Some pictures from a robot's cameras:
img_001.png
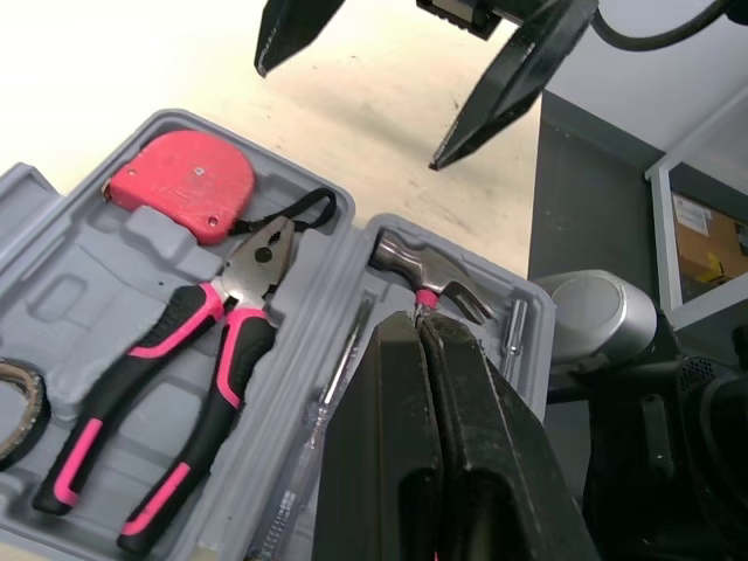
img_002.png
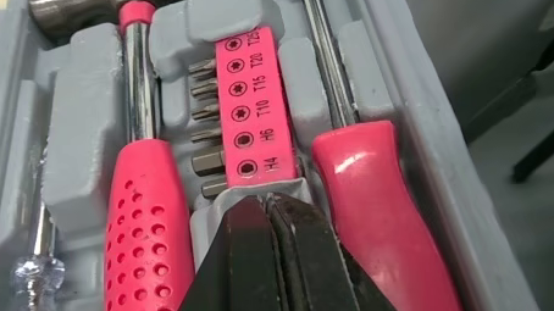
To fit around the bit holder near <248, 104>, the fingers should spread 1.6 cm.
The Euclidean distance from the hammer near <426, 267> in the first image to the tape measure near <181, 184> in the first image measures 12.9 cm.
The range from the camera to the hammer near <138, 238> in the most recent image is 10.5 cm.
